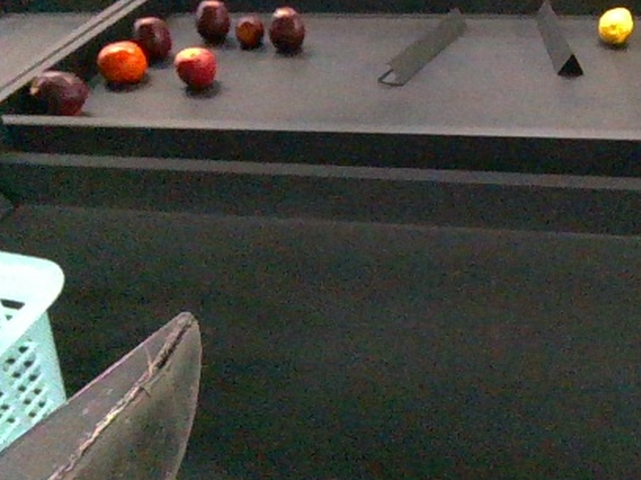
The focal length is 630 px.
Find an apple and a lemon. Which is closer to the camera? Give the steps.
Apple: at (193, 63), depth ≈ 112.8 cm
Lemon: at (618, 21), depth ≈ 125.0 cm
Compare the depths: 112.8 < 125.0
Closer: apple
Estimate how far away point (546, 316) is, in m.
0.661
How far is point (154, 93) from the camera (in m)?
1.126
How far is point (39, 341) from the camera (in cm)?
44.8
